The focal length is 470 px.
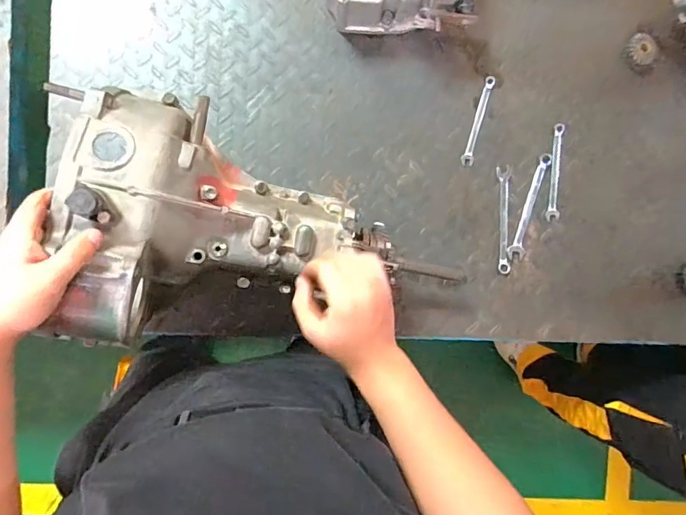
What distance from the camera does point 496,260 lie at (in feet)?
2.486

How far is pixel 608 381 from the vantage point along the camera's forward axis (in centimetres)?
102.6

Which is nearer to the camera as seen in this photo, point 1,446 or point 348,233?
point 1,446

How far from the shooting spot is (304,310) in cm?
46.6

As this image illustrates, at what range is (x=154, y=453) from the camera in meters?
0.354

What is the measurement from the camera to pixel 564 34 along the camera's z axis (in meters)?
0.763

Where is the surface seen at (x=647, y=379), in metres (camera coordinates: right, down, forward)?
(0.616, 0.247, 0.944)

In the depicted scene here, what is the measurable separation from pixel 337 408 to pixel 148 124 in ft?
1.141

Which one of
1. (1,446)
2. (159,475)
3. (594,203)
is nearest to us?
(159,475)

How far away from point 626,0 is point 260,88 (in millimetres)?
633

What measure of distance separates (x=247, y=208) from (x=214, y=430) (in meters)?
0.249

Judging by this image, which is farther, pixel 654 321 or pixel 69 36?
pixel 654 321

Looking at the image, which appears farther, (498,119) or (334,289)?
(498,119)

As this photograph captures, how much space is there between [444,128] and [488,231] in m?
0.181

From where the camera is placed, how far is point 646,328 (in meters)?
0.828

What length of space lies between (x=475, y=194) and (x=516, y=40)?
0.262 m

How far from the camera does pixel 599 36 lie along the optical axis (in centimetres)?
78.2

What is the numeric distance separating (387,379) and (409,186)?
375mm

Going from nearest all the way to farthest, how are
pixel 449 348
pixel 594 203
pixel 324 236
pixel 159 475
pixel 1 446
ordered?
pixel 159 475 < pixel 1 446 < pixel 324 236 < pixel 594 203 < pixel 449 348

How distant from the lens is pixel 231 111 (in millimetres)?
718

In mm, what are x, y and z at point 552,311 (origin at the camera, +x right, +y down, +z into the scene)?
(351, 90, 782)

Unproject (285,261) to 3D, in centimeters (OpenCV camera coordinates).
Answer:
(-6.6, 0.5, 53.8)

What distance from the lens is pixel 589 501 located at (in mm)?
1647
